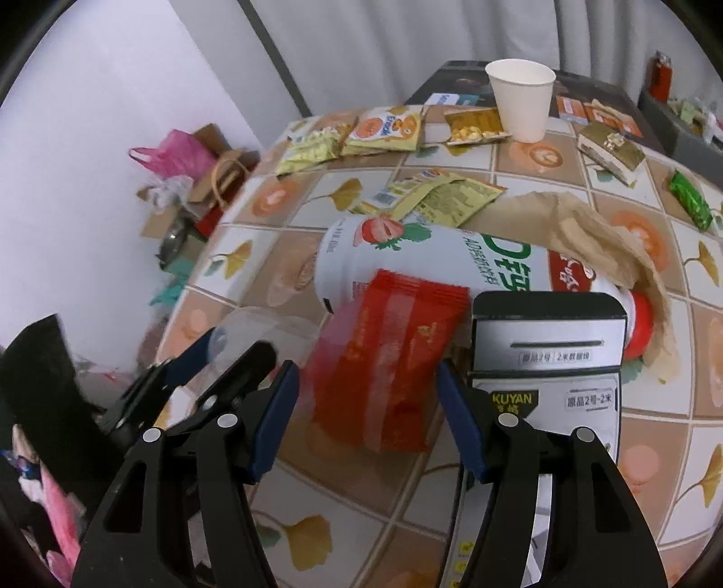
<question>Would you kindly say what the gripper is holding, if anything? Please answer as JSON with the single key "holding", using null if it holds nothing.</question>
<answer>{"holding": null}</answer>
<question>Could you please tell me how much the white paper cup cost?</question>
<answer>I'm sorry, but the photo can't tell me what the cup cost.</answer>
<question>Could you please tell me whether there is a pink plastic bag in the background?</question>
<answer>Yes, there is.</answer>
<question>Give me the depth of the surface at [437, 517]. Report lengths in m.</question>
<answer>0.119</answer>
